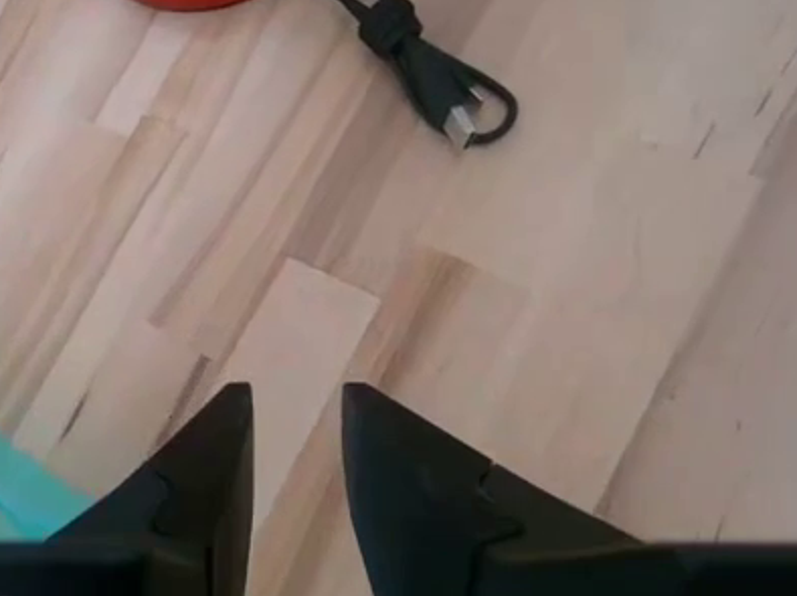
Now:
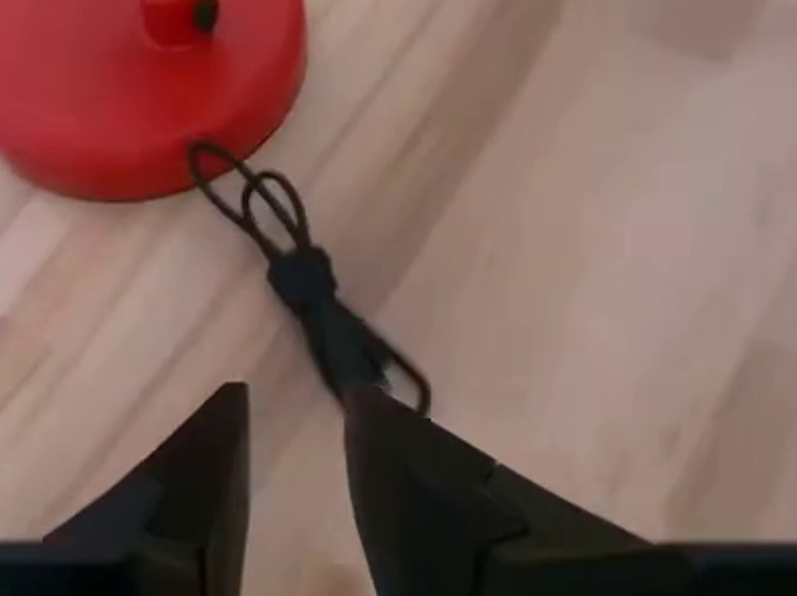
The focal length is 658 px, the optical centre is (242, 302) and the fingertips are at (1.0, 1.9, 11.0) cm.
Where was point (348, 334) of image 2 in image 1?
[438, 65]
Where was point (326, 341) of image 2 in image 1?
[417, 75]
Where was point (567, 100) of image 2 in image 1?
out of view
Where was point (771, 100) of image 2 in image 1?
out of view
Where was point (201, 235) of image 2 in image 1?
[298, 20]
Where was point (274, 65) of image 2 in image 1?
out of view
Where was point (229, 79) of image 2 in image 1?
out of view
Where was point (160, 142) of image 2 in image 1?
out of view
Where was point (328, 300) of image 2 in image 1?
[415, 40]
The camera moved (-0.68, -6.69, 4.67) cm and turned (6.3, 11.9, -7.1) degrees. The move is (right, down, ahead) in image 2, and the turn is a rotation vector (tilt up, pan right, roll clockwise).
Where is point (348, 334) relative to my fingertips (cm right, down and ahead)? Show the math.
Same point in image 1: (438, 65)
Lens distortion: small
Corrected for the turn = (438, 65) rotated by (-6.3, -11.9, 7.1) degrees = (314, 168)
Parallax in y = 168 - 334 = -166 px
Pixels from centre = 168 - 302 = -134 px
Depth = (focal length × move down - pixels from centre × move ahead) / parallax = (658 × (-6.69) - (-134) × 4.67) / (-166) = (-4402.02 - (-625.78)) / (-166) = -3776.24 / (-166) = 22.7 cm
Right of the camera = (x - centre x) × depth / focal length = (348 - 242) × 22.7 / 658 = 3.7 cm
Down from the camera = (y - centre y) × depth / focal length = (334 - 302) × 22.7 / 658 = 1.1 cm
Offset = (right, down, depth) - fingertips = (3.7, 1.1, 22.7) - (1.0, 1.9, 11.0) = (2.7, -0.8, 11.7) cm
Between the fingers? no
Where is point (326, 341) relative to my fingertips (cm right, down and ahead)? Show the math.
Same point in image 1: (417, 75)
Lens distortion: small
Corrected for the turn = (417, 75) rotated by (-6.3, -11.9, 7.1) degrees = (294, 173)
Parallax in y = 173 - 341 = -168 px
Pixels from centre = 173 - 302 = -129 px
Depth = (focal length × move down - pixels from centre × move ahead) / parallax = (658 × (-6.69) - (-129) × 4.67) / (-168) = (-4402.02 - (-602.43)) / (-168) = -3799.59 / (-168) = 22.6 cm
Right of the camera = (x - centre x) × depth / focal length = (326 - 242) × 22.6 / 658 = 2.9 cm
Down from the camera = (y - centre y) × depth / focal length = (341 - 302) × 22.6 / 658 = 1.3 cm
Offset = (right, down, depth) - fingertips = (2.9, 1.3, 22.6) - (1.0, 1.9, 11.0) = (1.9, -0.6, 11.6) cm
Between the fingers? no
